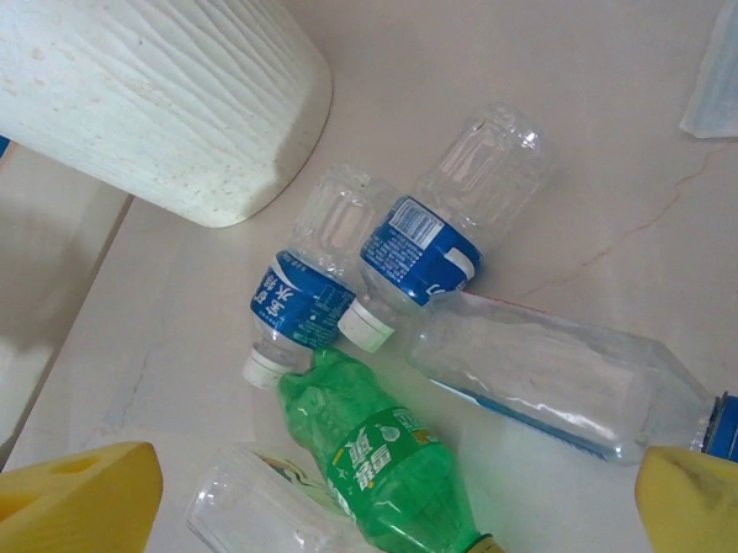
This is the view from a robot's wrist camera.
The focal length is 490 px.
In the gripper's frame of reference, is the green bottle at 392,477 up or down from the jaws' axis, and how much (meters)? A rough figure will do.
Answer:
The up/down move of the end effector in its own frame that lines it up with the green bottle at 392,477 is 0.11 meters down.
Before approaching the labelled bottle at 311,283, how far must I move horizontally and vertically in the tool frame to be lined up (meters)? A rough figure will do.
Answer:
The in-plane displacement from the gripper axis to the labelled bottle at 311,283 amounts to 0.05 meters to the left and 0.06 meters down.
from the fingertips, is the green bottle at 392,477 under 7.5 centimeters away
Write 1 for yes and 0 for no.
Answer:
0
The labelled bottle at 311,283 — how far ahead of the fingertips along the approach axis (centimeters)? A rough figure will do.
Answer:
For the fingertips to be even with the labelled bottle at 311,283, the arm must advance 21 centimeters.
